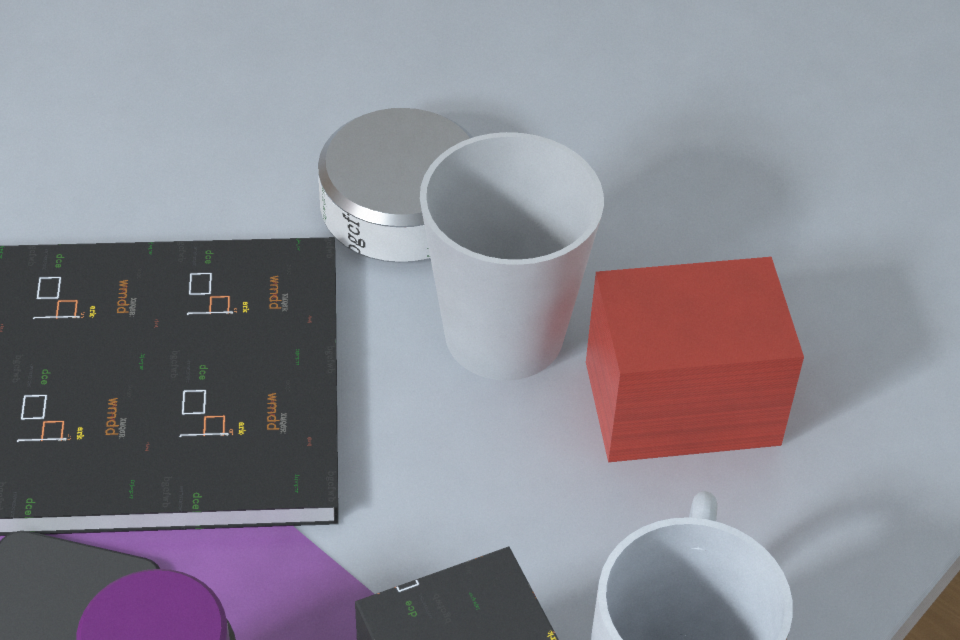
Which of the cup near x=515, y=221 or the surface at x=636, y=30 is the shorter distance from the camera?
the cup near x=515, y=221
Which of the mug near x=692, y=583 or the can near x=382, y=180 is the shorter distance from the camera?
the mug
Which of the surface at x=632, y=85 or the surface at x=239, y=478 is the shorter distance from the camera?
the surface at x=239, y=478
